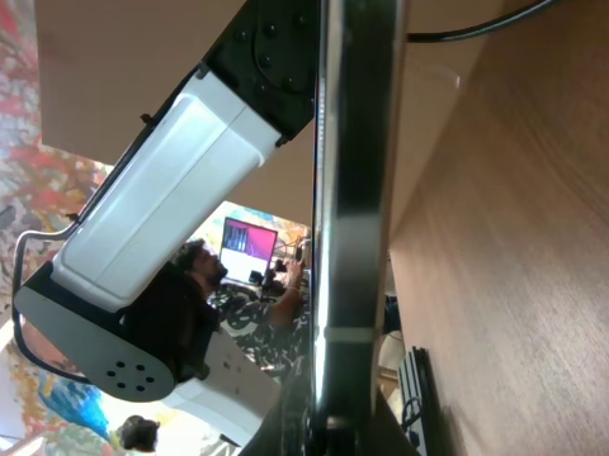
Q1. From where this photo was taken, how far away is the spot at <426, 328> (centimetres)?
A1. Roughly 62.1 centimetres.

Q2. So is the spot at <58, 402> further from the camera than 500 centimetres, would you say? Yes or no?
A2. no

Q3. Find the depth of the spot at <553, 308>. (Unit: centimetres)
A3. Somewhere near 36.5 centimetres.

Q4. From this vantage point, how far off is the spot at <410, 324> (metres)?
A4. 0.688 metres.

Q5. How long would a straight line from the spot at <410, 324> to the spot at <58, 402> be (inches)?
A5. Looks like 128.5 inches.

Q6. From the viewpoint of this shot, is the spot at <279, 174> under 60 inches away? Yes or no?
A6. yes

